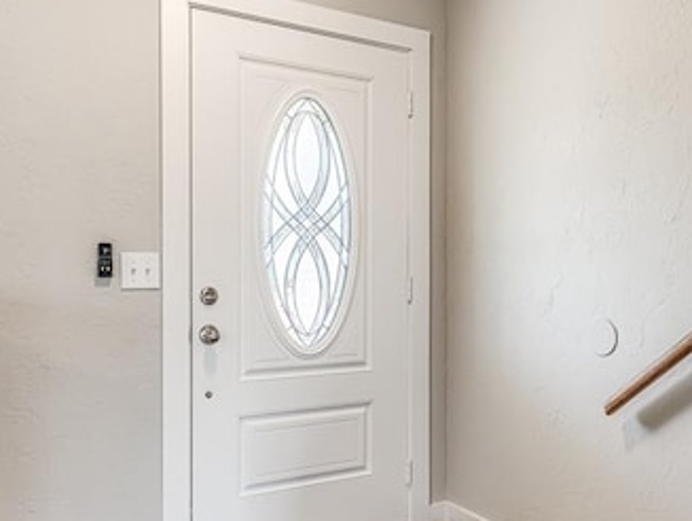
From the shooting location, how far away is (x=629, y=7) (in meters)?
2.04

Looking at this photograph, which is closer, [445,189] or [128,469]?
[128,469]

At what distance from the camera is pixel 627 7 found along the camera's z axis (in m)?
2.04

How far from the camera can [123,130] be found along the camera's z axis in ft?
7.49

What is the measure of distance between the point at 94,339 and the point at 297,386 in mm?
763

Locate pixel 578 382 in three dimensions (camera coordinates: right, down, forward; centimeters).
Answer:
(82, 43, 217)

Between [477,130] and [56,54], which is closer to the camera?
[56,54]

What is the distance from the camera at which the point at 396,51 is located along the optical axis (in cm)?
275

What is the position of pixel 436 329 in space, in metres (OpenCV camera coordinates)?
(0.41, 0.31, 2.81)

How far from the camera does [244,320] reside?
2448mm

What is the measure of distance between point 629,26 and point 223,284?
1639 millimetres

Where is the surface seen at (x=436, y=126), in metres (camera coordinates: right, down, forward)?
(0.41, -0.59, 2.84)

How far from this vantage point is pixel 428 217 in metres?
2.79

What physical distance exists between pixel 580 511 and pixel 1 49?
2.45 meters

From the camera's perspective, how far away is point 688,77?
184 cm

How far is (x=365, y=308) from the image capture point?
2647mm

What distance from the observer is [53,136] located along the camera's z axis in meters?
2.19

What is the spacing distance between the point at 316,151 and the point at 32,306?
116cm

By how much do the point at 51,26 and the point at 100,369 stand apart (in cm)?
113

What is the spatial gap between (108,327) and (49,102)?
0.75m
